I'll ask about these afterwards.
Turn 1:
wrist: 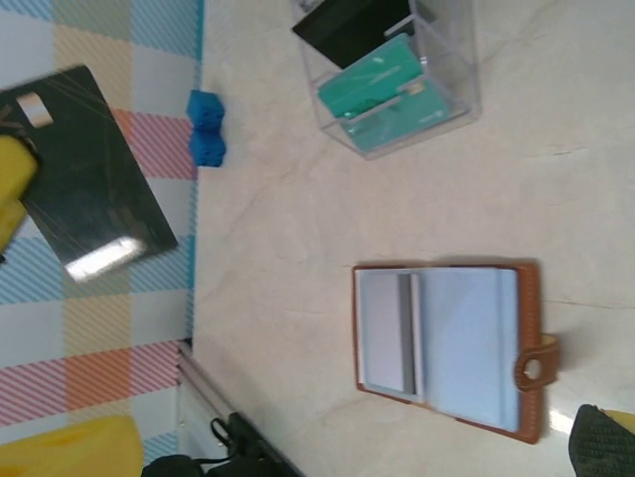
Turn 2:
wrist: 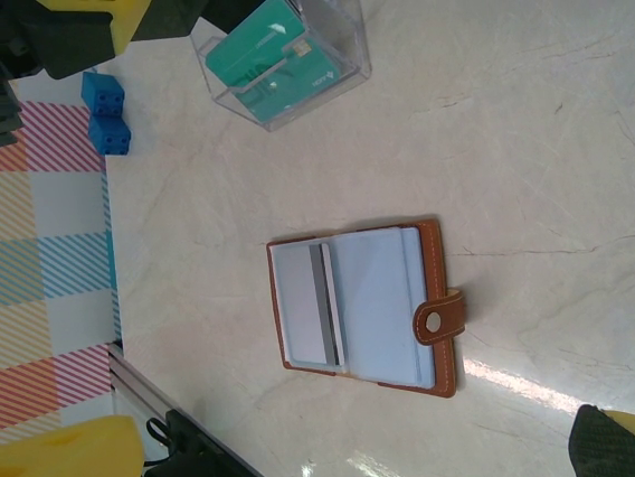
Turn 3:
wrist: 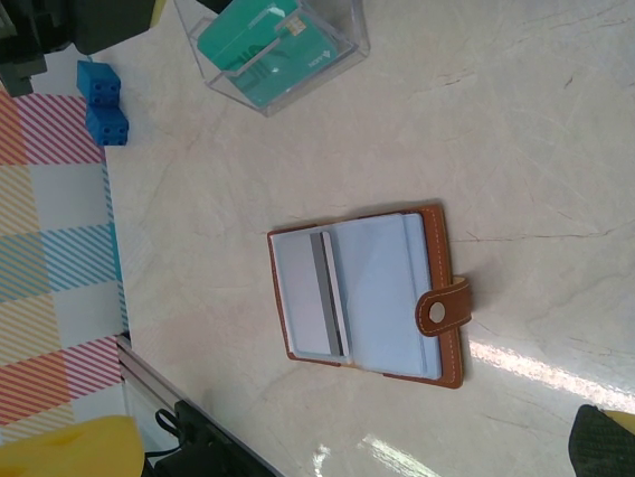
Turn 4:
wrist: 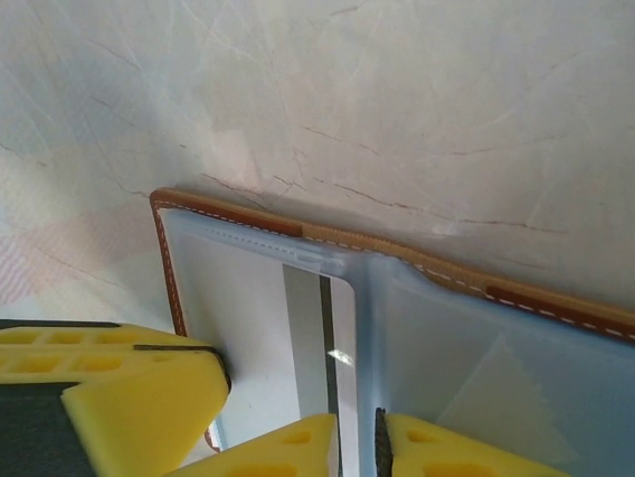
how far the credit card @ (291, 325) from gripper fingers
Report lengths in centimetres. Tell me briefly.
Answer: Right now, the credit card @ (291, 325) is 3 cm from the gripper tips.
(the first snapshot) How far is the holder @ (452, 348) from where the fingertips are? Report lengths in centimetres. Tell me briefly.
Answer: The gap between the jaw tips and the holder @ (452, 348) is about 20 cm.
